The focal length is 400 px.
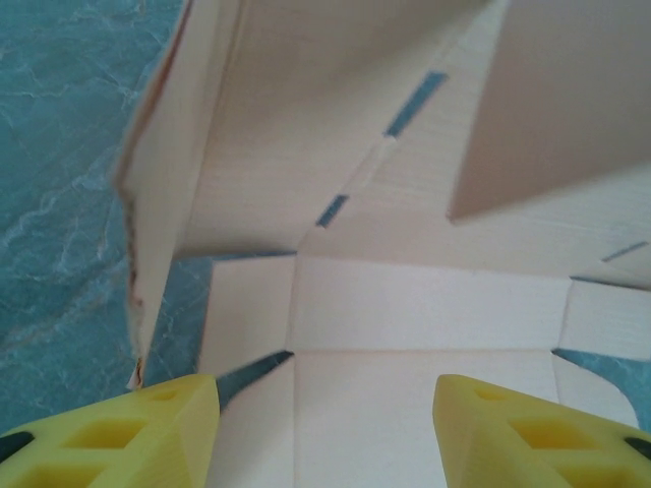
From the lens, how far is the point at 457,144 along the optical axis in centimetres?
9.8

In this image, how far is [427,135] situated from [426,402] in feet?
0.395

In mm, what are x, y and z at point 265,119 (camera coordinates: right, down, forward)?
(-11, -26, 82)

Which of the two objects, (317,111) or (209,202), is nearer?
(317,111)

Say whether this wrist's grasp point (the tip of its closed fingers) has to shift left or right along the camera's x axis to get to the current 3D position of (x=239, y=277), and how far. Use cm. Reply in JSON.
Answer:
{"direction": "left", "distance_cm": 2.7}

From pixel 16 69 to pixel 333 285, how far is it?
0.532ft

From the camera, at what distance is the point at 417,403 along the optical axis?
167mm

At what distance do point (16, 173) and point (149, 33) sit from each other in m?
0.094

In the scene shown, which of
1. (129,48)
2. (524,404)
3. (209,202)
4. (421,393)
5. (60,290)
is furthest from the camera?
(129,48)

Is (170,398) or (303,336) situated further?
(303,336)

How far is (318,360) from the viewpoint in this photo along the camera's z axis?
156mm

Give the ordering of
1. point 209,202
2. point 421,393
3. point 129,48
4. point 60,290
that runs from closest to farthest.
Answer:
point 209,202 < point 60,290 < point 421,393 < point 129,48

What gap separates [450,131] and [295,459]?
122 millimetres

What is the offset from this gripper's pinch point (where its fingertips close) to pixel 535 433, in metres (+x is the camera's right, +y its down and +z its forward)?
(0.037, -0.001, -0.022)

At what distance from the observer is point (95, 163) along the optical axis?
0.167 meters

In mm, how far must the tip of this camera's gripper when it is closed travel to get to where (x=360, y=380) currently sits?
71

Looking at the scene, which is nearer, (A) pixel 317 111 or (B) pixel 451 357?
(A) pixel 317 111

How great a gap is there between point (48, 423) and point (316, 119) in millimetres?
75

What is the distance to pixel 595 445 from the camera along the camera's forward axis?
0.061m

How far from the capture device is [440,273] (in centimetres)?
17.8

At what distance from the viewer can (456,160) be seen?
0.104 metres

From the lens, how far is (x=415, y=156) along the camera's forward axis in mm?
101

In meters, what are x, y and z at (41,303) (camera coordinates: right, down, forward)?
(-0.101, 0.021, 0.143)

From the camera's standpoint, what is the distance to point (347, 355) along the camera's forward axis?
160 mm

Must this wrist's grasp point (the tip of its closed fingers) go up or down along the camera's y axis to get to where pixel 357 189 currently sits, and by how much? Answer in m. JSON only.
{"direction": "up", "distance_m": 0.050}

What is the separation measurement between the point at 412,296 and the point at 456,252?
0.088 ft

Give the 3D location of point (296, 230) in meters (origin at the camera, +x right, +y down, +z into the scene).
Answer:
(-0.008, -0.005, 0.132)
